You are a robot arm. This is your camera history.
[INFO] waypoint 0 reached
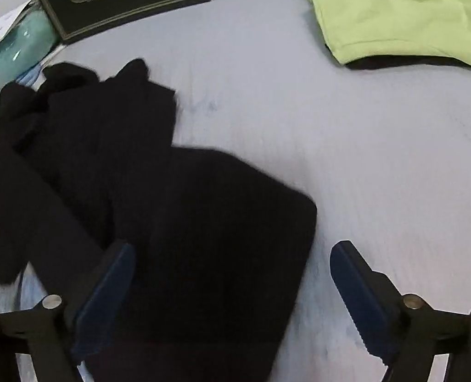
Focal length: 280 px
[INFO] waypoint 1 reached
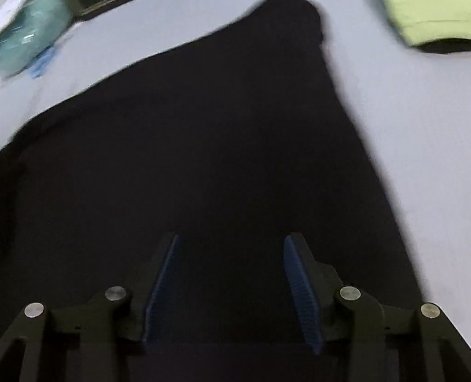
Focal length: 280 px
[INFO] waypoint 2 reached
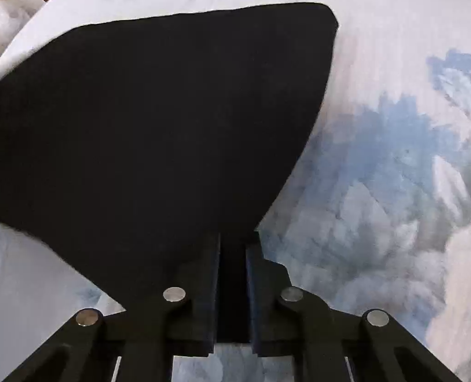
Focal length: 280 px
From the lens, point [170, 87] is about 0.185 metres away.
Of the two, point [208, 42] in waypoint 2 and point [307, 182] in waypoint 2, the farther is point [208, 42] in waypoint 2.
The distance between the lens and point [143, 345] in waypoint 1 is 0.066 metres.
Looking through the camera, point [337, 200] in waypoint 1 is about 0.159 metres away.
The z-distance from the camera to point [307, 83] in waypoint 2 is 0.162 metres.
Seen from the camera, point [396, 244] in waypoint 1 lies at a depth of 0.144 metres.
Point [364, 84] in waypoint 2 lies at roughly 0.166 metres from the camera.
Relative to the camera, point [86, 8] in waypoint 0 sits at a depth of 0.340 metres.
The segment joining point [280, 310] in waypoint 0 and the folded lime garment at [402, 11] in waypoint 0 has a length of 0.340 metres.
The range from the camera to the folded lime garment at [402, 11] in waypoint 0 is 0.239 metres.
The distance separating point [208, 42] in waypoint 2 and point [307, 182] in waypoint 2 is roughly 0.130 metres.
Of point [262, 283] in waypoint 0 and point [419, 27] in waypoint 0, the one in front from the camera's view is point [262, 283] in waypoint 0.
